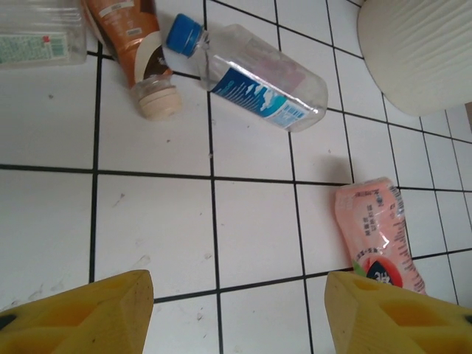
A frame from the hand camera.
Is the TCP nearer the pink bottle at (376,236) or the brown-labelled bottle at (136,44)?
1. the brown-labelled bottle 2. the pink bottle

1

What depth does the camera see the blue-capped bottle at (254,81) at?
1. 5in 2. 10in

2

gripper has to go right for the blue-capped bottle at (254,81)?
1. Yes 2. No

1

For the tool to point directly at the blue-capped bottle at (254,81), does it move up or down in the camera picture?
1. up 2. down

1

